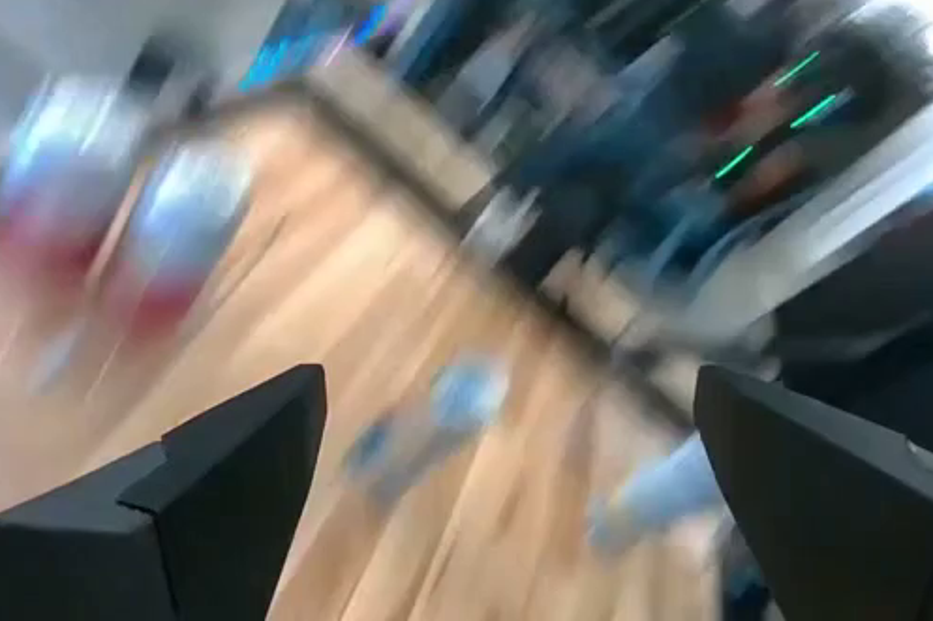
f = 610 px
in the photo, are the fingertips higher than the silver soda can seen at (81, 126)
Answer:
No.
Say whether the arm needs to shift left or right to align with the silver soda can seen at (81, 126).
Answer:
Easy: left.
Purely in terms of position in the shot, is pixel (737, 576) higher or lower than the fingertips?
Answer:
Pixel (737, 576) is lower in the shot.
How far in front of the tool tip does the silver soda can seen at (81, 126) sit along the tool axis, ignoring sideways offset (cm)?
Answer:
About 26.3 cm.
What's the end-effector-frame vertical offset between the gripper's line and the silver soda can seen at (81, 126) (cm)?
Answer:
Looks like 2.4 cm up.
